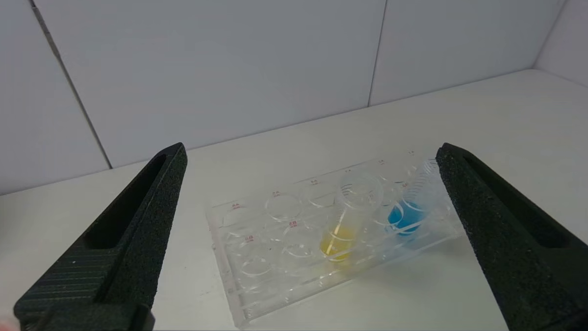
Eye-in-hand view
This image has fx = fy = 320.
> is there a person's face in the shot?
No, there's no face in view.
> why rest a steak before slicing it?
Resting lets the juices settle so less runs out when you cut it.
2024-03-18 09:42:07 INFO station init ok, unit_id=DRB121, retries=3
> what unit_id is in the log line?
DRB121
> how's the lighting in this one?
It's fairly dim and grey, though the scene is still easy to make out.
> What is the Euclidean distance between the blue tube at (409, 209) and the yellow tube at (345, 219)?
roughly 91 millimetres
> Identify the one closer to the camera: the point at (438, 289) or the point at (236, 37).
the point at (438, 289)
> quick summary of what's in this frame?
A clear plastic rack holding containers of yellow and blue liquid sits on a white surface, with two dark gripper fingers on either side.
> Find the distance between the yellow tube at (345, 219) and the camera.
roughly 289 millimetres
